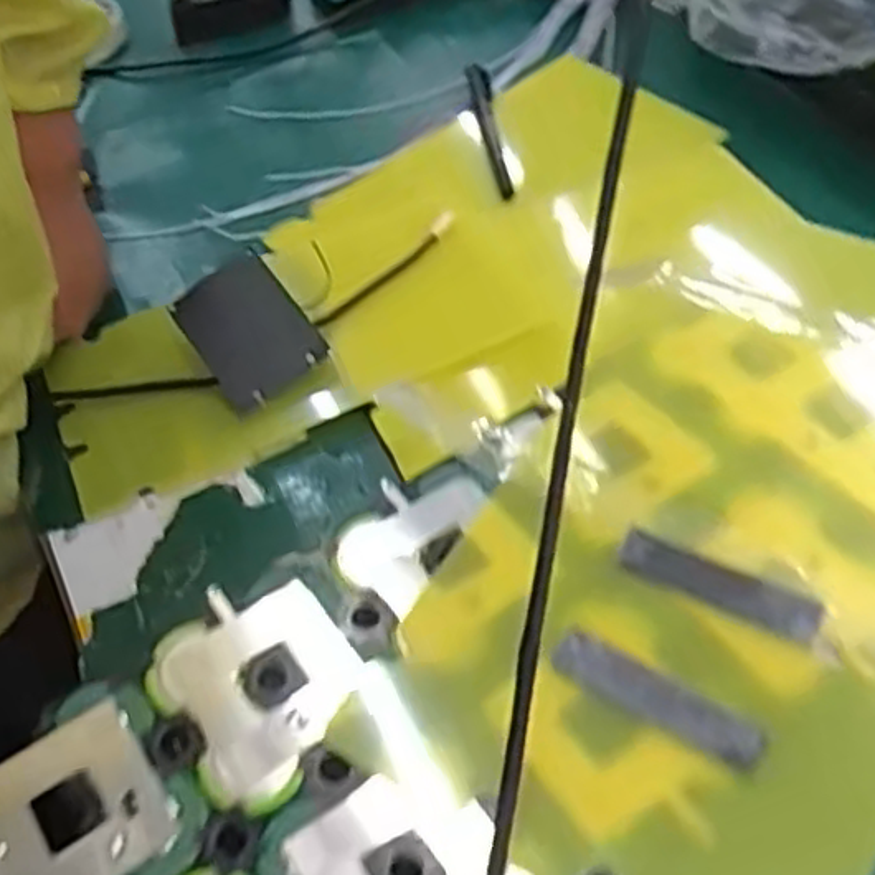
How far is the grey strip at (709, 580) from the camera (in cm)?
30.9
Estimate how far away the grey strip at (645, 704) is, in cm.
29.0
